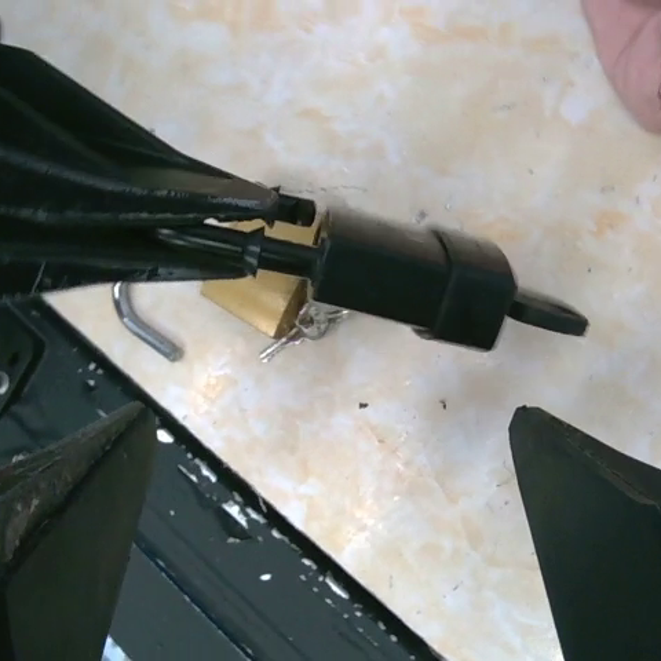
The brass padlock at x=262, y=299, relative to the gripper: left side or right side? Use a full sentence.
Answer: To center on the brass padlock at x=262, y=299, the arm must translate left.
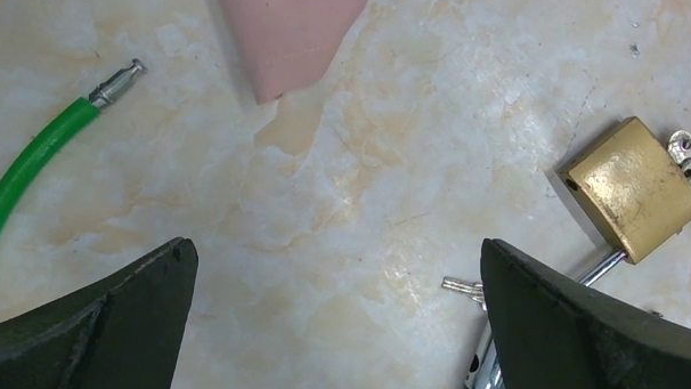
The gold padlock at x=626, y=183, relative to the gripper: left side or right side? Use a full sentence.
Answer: To center on the gold padlock at x=626, y=183, the arm must translate right.
